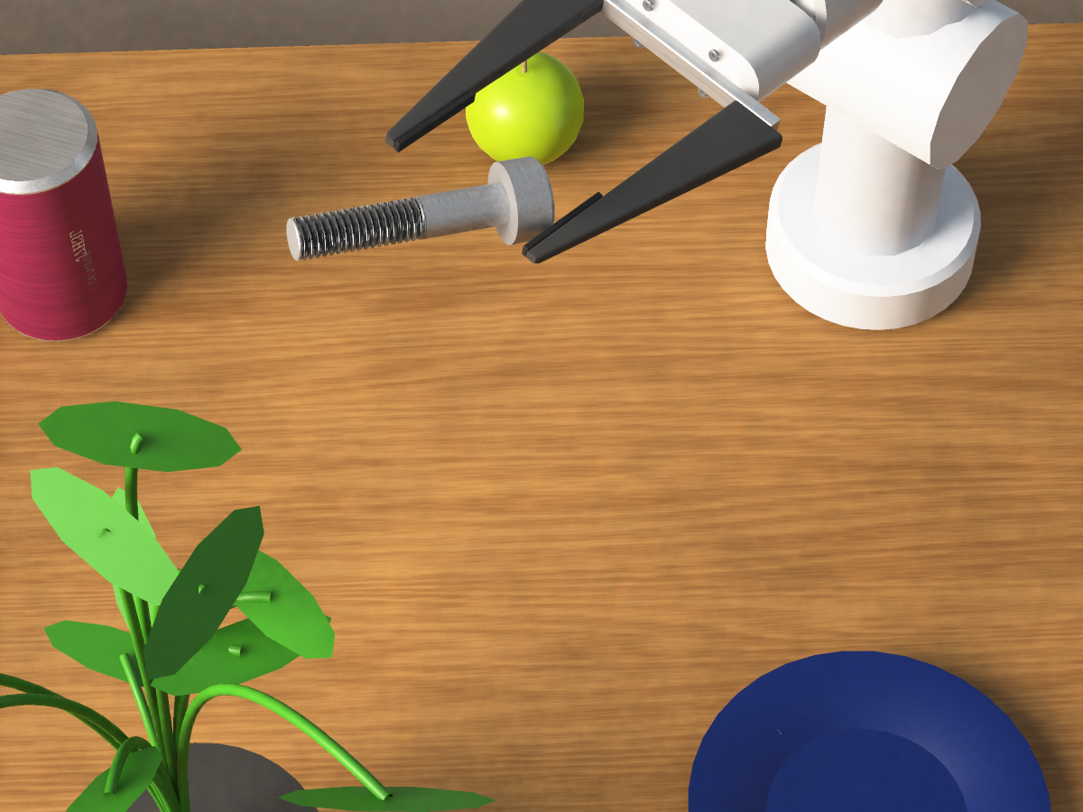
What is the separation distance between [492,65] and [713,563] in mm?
348

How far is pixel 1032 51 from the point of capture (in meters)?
1.474

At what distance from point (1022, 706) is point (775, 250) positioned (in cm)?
27.1

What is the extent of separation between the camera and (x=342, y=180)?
1.420 meters

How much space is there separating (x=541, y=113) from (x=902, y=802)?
0.405 meters

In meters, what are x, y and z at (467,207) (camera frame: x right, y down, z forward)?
(-0.026, -0.071, 0.966)

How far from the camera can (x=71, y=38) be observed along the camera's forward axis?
1.774 m

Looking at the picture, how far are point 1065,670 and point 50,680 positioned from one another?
0.467m

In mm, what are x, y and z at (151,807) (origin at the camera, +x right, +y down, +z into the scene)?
(-158, 163, 1096)

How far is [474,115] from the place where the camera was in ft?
4.581

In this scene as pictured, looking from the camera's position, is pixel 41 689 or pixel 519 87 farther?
pixel 519 87

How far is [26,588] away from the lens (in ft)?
4.176

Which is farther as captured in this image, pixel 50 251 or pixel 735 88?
pixel 50 251

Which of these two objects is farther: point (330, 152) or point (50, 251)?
point (330, 152)

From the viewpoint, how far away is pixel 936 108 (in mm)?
1223

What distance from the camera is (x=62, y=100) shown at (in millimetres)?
1289

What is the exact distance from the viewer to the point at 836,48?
48.92 inches
